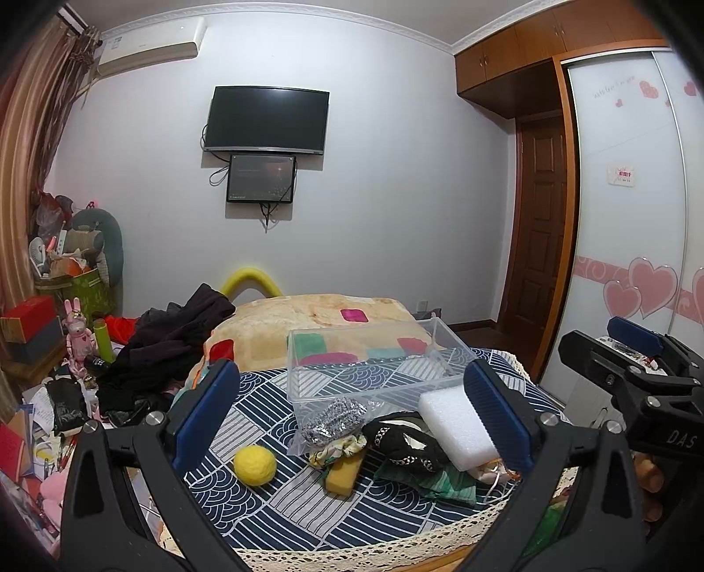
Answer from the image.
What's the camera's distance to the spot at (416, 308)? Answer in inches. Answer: Approximately 81.6 in
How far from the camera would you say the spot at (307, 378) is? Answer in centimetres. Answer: Approximately 41.1 cm
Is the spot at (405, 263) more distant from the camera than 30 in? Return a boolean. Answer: True
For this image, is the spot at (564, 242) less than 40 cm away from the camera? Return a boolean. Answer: False
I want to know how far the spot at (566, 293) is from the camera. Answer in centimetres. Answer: Approximately 109.4 cm
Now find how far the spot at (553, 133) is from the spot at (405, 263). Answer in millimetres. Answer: Approximately 1722 mm
